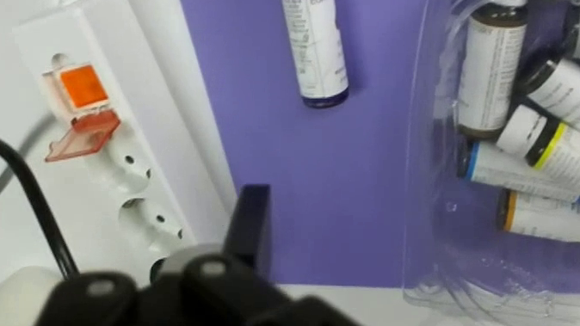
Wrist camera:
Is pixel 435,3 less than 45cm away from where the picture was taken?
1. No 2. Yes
2
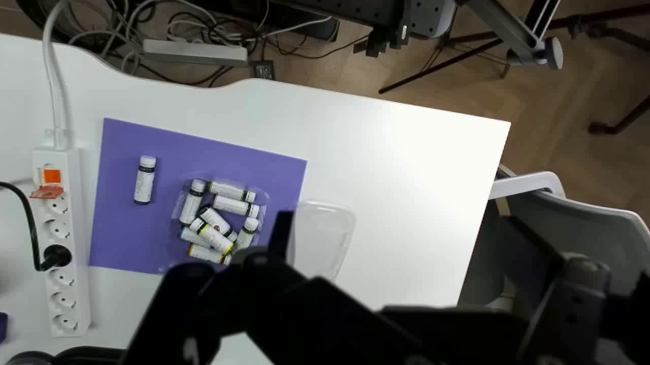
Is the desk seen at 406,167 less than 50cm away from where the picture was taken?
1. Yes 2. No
2
